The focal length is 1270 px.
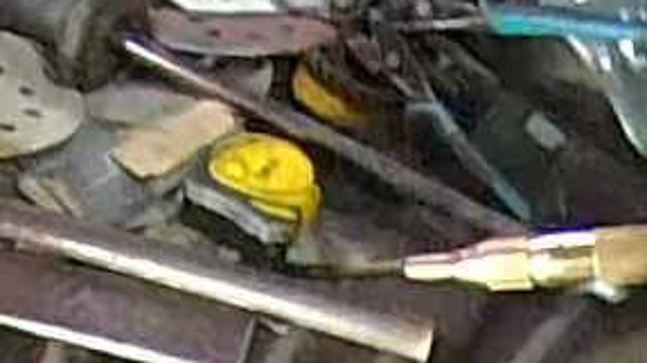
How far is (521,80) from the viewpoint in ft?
2.68

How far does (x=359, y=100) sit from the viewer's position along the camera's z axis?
0.79 meters

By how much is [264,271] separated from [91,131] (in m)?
0.15

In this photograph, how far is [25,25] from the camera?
830 millimetres

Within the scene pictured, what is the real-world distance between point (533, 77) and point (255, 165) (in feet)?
0.69

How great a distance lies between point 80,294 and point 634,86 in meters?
0.35

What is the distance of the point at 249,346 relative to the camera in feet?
2.19

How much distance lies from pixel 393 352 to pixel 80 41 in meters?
0.27

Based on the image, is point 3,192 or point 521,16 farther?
point 521,16

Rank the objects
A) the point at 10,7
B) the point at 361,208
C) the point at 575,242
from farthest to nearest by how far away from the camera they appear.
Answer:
the point at 10,7 > the point at 361,208 > the point at 575,242

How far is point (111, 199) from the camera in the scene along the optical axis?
2.357 ft

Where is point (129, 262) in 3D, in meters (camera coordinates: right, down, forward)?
(-0.105, 0.044, 0.685)

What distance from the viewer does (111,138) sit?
756 millimetres

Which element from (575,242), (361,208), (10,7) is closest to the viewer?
(575,242)

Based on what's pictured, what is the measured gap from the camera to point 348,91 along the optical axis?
0.79 m

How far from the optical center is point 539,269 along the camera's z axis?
0.67 meters

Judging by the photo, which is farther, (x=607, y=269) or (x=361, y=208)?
(x=361, y=208)

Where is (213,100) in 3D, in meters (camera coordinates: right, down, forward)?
(-0.068, -0.050, 0.773)

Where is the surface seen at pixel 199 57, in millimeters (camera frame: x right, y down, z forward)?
(-77, -77, 788)

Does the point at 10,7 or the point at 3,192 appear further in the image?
the point at 10,7

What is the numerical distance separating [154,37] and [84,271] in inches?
7.23

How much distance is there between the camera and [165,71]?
78.7cm

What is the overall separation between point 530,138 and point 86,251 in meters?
0.29
